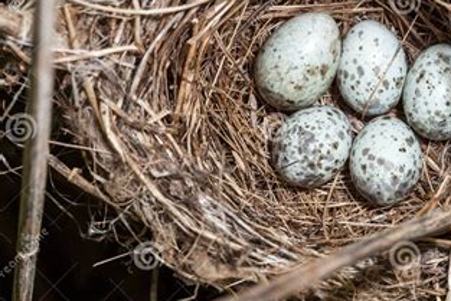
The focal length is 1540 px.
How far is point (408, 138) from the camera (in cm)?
32.2
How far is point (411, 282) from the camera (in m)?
0.300
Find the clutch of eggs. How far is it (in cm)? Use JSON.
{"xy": [368, 97], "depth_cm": 32.7}
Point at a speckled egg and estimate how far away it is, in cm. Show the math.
Pixel: (298, 61)
Edge pixels: (271, 104), (327, 15)
Size in pixels = √((327 − 271)² + (104 − 15)²) = 105 px
Physical size ≈ 2.2 cm
Depth = focal length × physical size ÷ size in pixels = 1540 × 2.2 ÷ 105 = 32.3 cm
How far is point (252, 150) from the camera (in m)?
0.330
